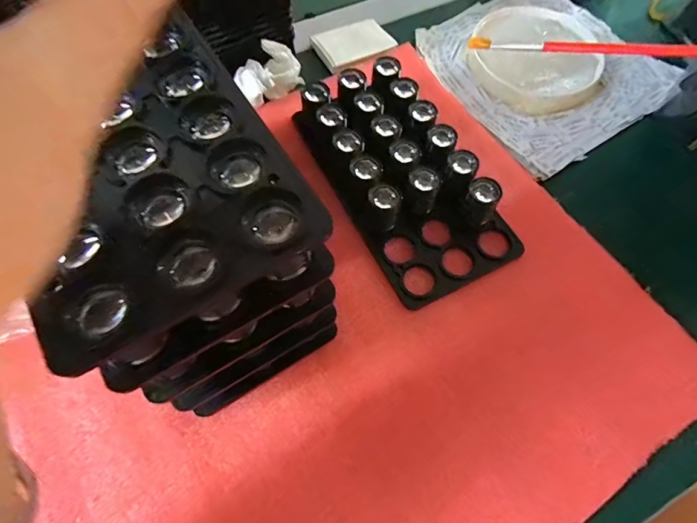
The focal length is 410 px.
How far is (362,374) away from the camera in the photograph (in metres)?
0.263

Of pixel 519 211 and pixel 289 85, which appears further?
pixel 289 85

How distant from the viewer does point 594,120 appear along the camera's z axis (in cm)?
36.4

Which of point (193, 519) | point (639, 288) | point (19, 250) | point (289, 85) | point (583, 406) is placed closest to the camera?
point (19, 250)

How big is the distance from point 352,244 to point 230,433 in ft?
0.480

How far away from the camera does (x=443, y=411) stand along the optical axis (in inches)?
10.01

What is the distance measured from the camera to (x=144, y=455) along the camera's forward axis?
24.2cm

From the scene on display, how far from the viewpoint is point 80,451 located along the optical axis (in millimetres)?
242

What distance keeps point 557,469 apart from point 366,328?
13.7 cm

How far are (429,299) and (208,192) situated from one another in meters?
0.176

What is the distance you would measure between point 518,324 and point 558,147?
0.171 meters

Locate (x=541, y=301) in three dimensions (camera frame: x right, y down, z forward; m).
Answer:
(0.134, 0.027, 0.286)

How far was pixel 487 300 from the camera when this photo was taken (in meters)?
0.286

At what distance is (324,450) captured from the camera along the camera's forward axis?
243mm

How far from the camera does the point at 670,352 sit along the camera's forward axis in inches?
10.52

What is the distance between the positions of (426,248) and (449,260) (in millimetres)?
18

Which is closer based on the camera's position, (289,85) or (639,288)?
(639,288)

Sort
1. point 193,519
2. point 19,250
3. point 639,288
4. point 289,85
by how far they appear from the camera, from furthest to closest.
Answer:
point 289,85 > point 639,288 > point 193,519 > point 19,250

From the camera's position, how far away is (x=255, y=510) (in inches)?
9.13

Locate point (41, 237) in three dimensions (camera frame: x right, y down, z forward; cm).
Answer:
(-7.0, -0.6, 9.4)

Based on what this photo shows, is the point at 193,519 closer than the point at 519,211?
Yes

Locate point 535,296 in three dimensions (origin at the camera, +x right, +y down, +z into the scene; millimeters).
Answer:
(130, 24, 287)
